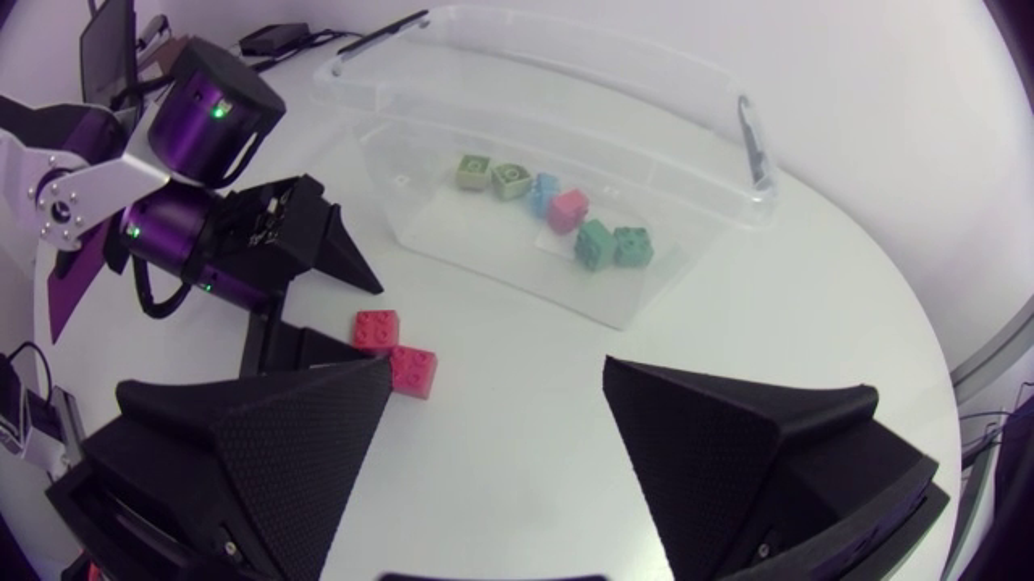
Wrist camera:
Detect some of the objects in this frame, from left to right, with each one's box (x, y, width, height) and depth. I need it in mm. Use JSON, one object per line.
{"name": "black power adapter", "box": [239, 23, 71, 33], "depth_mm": 658}
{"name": "clear plastic container", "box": [315, 6, 462, 322], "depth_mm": 293}
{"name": "red toy block", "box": [352, 310, 47, 45], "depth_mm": 259}
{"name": "red toy block", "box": [391, 347, 47, 52], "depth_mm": 246}
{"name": "teal toy block", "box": [456, 155, 35, 35], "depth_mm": 209}
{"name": "teal toy block", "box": [491, 163, 42, 37], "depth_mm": 202}
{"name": "teal toy block", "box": [532, 173, 29, 46], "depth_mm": 191}
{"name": "red toy block", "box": [548, 189, 40, 45], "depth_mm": 200}
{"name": "teal toy block", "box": [575, 219, 42, 52], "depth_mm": 219}
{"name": "teal toy block", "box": [614, 228, 40, 40], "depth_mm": 203}

